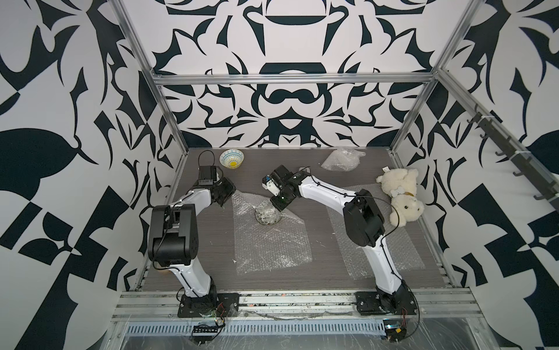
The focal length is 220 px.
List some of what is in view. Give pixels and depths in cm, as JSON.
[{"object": "yellow centre patterned bowl", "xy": [232, 158], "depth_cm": 116.0}]
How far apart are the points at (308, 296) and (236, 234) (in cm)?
35.6
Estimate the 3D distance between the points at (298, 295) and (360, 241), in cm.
36.3
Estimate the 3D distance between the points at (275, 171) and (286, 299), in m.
0.448
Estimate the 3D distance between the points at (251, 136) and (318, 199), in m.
0.679
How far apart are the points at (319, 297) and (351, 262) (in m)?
0.176
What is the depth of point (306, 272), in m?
0.823
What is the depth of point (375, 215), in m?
0.586
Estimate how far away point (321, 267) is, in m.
0.839
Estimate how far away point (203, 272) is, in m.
0.637
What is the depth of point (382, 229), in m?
0.596
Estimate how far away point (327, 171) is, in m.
1.116
